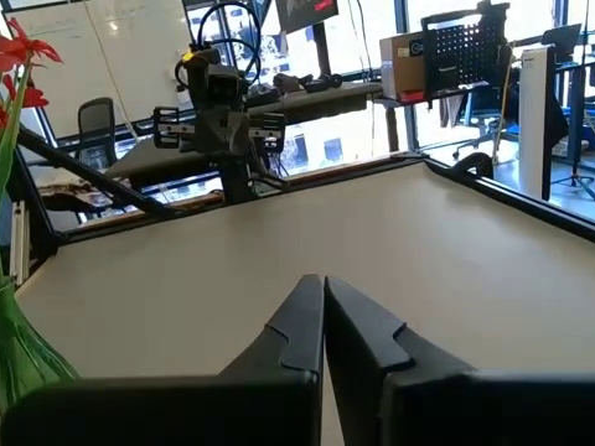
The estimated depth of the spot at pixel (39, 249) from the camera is 71 centimeters.
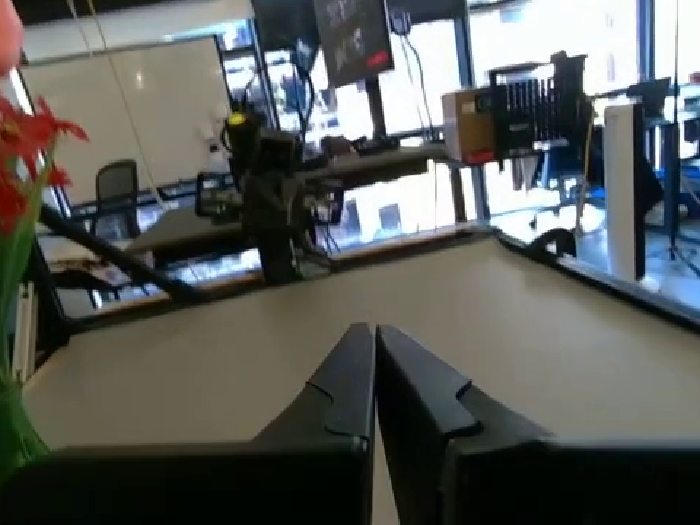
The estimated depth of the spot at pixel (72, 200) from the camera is 304 centimeters.
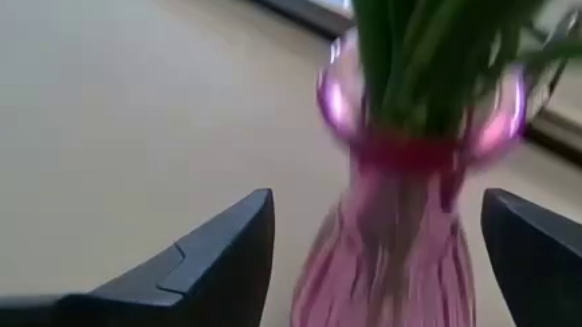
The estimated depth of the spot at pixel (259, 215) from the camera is 9 centimeters.
